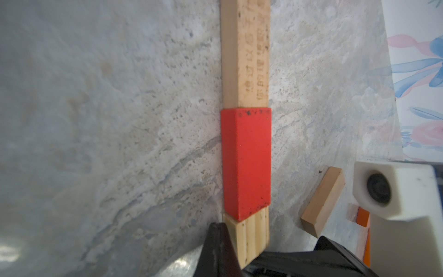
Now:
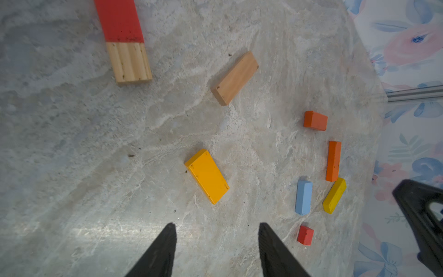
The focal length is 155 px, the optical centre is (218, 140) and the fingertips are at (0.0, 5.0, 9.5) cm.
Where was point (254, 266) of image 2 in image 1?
out of view
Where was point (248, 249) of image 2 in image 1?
out of view
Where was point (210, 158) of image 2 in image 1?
out of view
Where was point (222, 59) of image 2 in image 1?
[314, 178]
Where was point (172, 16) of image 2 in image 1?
[285, 145]
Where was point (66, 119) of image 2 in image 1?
out of view
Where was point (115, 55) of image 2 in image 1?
[242, 238]
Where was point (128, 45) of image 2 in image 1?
[256, 215]
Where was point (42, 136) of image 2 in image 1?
out of view
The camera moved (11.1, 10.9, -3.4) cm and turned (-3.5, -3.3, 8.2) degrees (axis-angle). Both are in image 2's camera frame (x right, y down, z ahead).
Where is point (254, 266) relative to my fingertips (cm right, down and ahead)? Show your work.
Match in image 1: out of view, so can't triangulate
Depth by eye ~ 26.1 cm
Right of the camera ~ 6.1 cm
Down from the camera ~ 19.8 cm
From the fingertips = (right, down, depth) - fingertips = (6.1, 19.8, 26.1) - (0.0, 5.0, 9.5) = (6.1, 14.8, 16.6) cm
Is that point where the fingertips would close? no
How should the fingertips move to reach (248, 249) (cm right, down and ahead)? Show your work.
Match in image 1: out of view, so can't triangulate
Depth by eye ~ 24.9 cm
Right of the camera ~ 4.8 cm
Down from the camera ~ 16.3 cm
From the fingertips = (right, down, depth) - fingertips = (4.8, 16.3, 24.9) - (0.0, 5.0, 9.5) = (4.8, 11.3, 15.4) cm
Is that point where the fingertips would close? no
